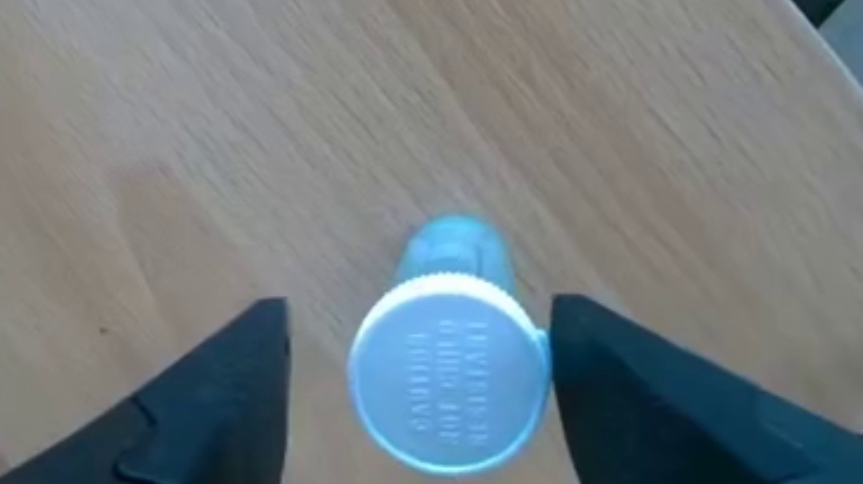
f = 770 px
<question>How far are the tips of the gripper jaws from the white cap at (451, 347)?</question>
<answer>approximately 1.0cm</answer>
